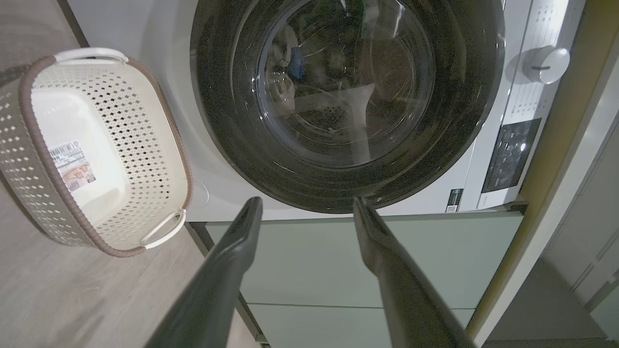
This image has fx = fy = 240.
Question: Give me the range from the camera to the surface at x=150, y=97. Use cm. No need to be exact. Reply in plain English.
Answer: The range from the camera to the surface at x=150, y=97 is 44 cm.

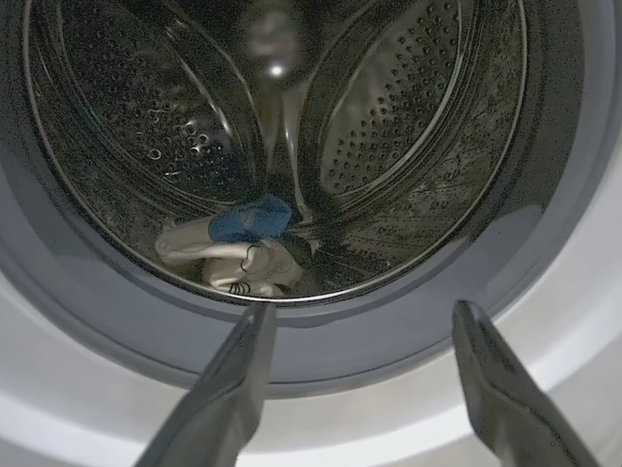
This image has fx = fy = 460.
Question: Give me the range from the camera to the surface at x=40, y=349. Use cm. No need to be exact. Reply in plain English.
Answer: The range from the camera to the surface at x=40, y=349 is 28 cm.

